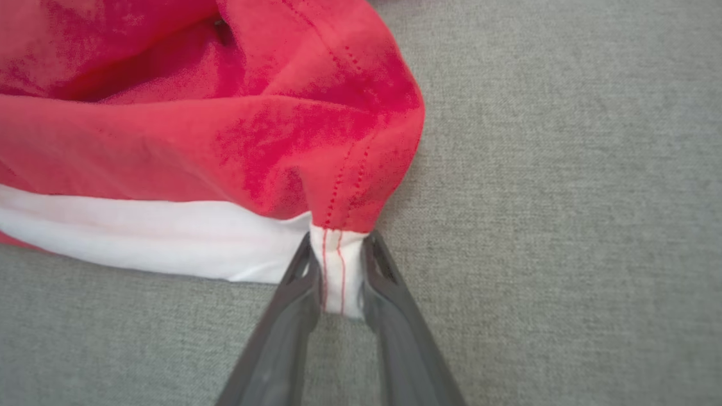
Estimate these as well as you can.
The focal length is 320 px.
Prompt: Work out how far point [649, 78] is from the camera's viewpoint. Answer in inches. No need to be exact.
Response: 5

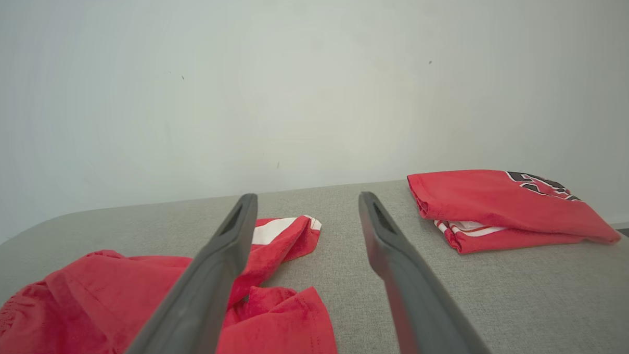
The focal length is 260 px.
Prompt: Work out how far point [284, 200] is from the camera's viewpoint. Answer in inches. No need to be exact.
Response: 18

